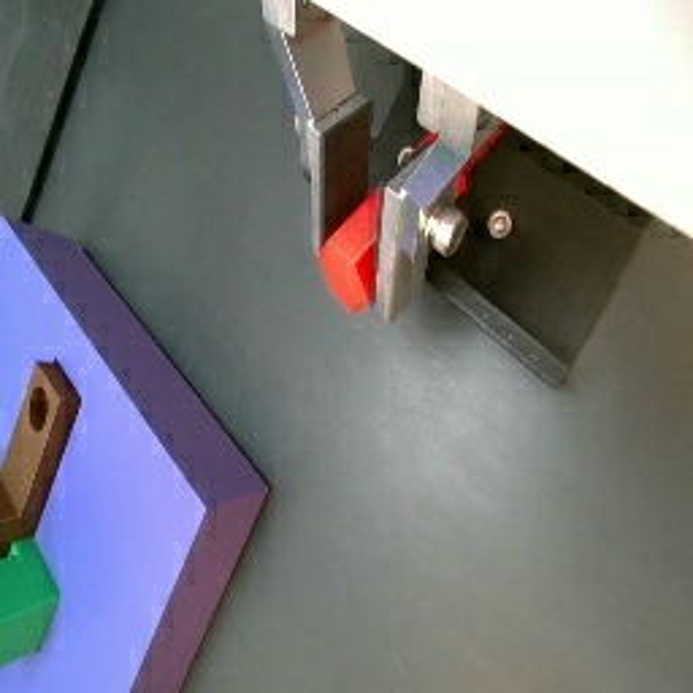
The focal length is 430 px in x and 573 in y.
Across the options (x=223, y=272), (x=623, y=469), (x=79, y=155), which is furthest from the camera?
(x=79, y=155)

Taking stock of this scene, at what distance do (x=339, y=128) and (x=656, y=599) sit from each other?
17.6cm

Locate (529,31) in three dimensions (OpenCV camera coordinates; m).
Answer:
(0.029, -0.036, 0.063)

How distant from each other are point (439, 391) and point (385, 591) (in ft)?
0.258

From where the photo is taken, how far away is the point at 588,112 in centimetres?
6.2

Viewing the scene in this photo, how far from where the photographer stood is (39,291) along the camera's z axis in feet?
0.854

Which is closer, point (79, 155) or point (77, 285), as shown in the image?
point (77, 285)

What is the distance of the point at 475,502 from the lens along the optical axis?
19.2 cm

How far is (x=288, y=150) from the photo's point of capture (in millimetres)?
248

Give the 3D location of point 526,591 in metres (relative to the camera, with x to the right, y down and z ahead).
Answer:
(0.081, 0.078, 0.181)

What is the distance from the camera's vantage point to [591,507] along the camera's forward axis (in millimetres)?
172

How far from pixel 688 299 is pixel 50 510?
1.063 ft

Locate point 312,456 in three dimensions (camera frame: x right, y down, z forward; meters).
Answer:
(-0.014, 0.043, 0.230)

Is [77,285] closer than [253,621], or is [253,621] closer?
[253,621]

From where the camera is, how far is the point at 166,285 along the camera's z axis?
0.286 metres

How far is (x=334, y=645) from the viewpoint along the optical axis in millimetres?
218

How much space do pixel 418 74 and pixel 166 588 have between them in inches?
8.72

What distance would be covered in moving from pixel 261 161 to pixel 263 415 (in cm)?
11.5

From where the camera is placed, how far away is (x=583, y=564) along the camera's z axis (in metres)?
0.172

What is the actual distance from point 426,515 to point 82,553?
0.184 metres

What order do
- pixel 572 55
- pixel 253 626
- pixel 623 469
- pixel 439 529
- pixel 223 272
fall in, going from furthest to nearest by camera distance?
pixel 223 272, pixel 253 626, pixel 439 529, pixel 623 469, pixel 572 55

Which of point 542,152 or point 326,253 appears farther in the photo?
point 542,152

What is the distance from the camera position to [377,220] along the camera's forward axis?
137 mm
